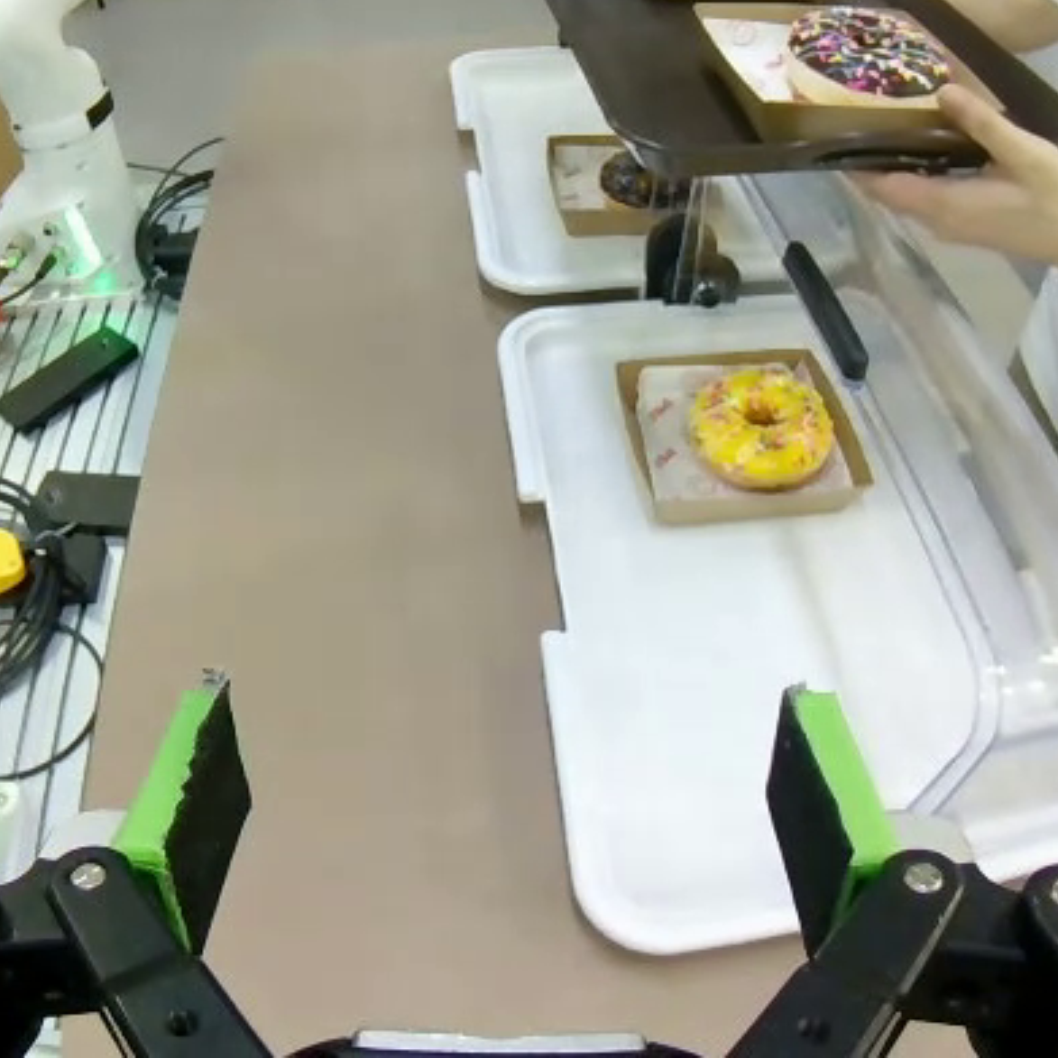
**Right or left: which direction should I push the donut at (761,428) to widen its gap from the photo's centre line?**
right

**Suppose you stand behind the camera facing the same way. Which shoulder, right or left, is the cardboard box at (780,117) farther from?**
left

